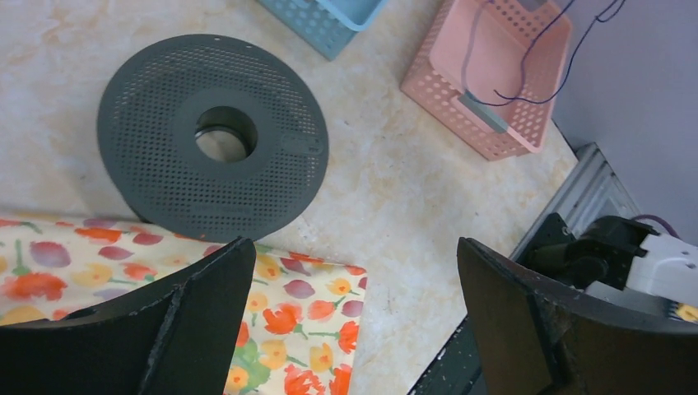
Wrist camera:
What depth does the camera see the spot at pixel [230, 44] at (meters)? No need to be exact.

0.34 m

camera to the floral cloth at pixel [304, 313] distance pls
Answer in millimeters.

374 mm

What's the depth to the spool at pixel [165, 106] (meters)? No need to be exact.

0.30 m

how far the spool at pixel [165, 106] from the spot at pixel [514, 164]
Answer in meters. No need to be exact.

0.51 m

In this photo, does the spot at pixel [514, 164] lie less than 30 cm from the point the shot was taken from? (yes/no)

no

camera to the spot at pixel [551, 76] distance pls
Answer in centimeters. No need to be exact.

56 cm

